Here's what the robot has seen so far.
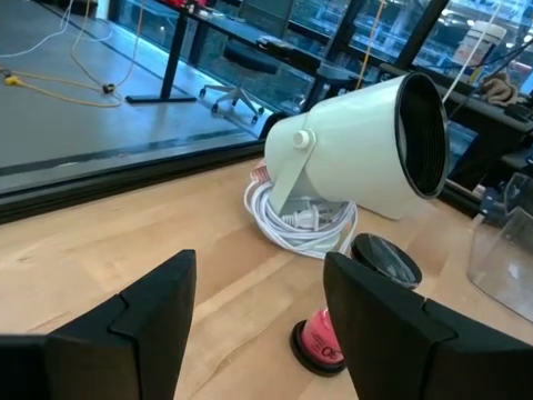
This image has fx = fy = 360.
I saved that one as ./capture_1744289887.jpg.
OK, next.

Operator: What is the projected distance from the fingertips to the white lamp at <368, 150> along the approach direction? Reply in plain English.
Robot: The gripper's remaining advance to be level with the white lamp at <368, 150> is 19.6 cm.
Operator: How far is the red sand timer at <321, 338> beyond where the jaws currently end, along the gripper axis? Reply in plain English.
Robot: Along the gripper's pointing direction, the red sand timer at <321, 338> lies ahead of the fingertips by 11.4 cm.
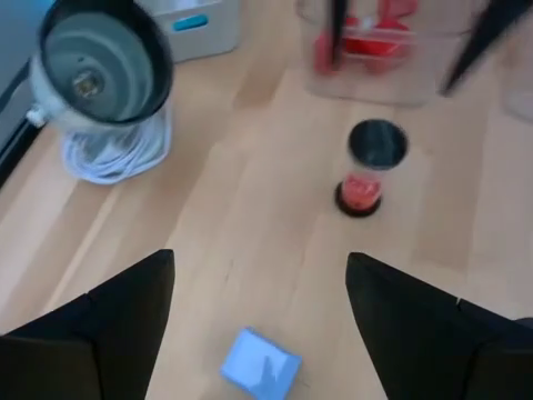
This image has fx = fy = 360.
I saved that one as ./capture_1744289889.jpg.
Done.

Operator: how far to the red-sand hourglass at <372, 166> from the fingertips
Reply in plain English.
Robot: The gap from the gripper tips to the red-sand hourglass at <372, 166> is around 20.1 cm.
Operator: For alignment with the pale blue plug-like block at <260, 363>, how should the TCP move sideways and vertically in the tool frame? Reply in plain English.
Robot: Before approaching the pale blue plug-like block at <260, 363>, the arm must first move 1.8 cm to the right and 16.9 cm down.
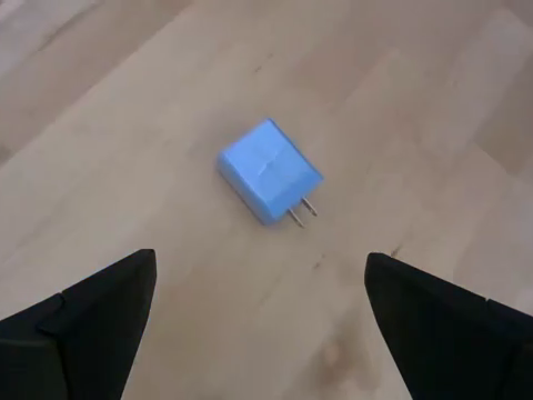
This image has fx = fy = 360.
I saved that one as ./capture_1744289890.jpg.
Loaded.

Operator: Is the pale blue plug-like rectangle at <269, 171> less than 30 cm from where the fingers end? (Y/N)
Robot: Y.
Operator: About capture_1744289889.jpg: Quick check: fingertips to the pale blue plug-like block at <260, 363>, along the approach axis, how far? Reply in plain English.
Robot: Looking down the gripper's axis, the fingertips are behind the pale blue plug-like block at <260, 363> by 13.5 cm.
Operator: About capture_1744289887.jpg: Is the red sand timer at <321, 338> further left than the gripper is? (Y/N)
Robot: N.
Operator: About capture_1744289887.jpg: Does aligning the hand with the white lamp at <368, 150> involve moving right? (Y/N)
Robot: Y.
